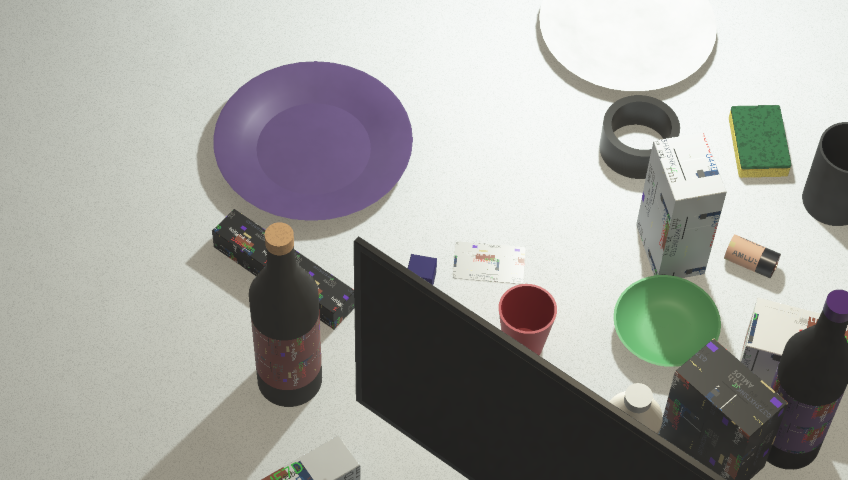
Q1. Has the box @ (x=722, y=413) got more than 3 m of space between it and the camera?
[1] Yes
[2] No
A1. [2] No

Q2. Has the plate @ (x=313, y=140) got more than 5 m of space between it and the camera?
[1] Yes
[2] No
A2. [2] No

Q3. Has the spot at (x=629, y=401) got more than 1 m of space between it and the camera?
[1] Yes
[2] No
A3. [1] Yes

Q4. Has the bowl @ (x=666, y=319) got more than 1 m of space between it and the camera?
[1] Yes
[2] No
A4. [1] Yes

